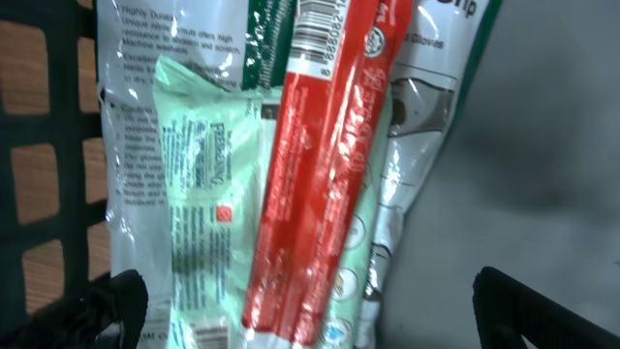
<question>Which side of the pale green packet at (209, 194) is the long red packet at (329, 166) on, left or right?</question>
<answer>right</answer>
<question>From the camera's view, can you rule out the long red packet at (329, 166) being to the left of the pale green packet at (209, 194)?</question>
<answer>yes</answer>
